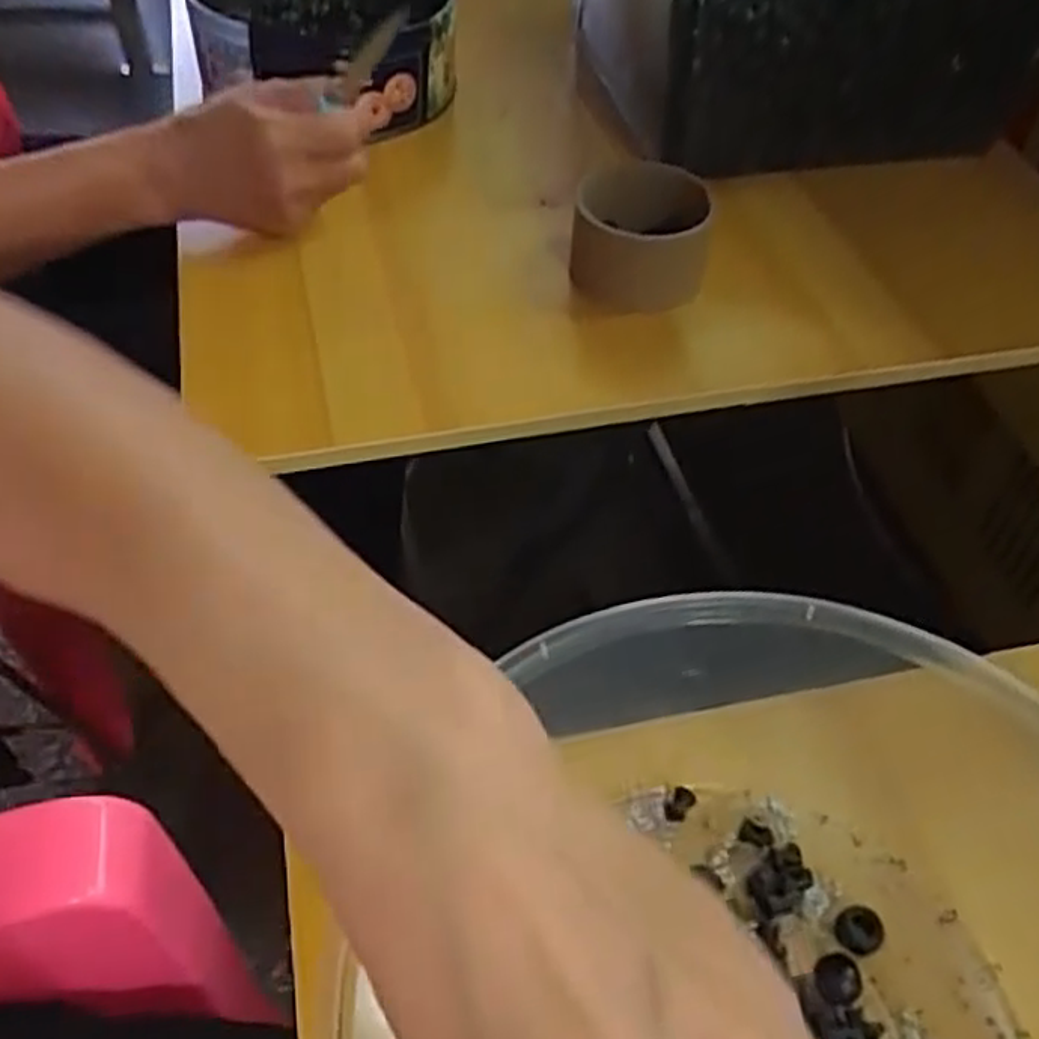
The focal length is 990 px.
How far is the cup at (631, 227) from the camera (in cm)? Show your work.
Opposite edges: (640, 161), (640, 312)
Physical size ~ 8.9 cm
Size in pixels = 312 - 161 = 151 px
Distance = focal length * physical size / size in pixels = 990 * 8.9 / 151 = 58.4 cm
